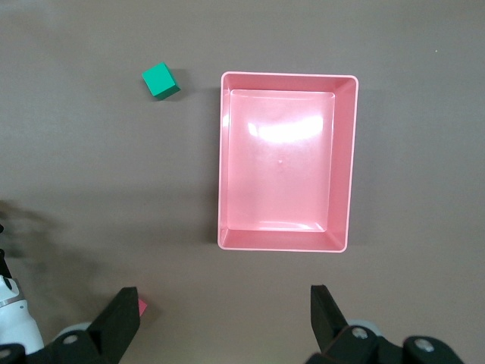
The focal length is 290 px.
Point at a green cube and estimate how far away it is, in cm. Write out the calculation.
Pixel: (162, 85)
Edge pixels: (148, 88), (172, 75)
Apparent size = √((172 − 148)² + (88 − 75)²) = 27 px
Actual size ≈ 5.3 cm
Depth = focal length × actual size ÷ apparent size = 290 × 5.3 ÷ 27 = 56.9 cm
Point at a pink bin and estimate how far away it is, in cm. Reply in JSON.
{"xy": [289, 124], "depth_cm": 61.3}
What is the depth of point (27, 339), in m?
0.490
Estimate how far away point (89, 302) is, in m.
0.670
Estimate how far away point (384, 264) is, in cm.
64.8
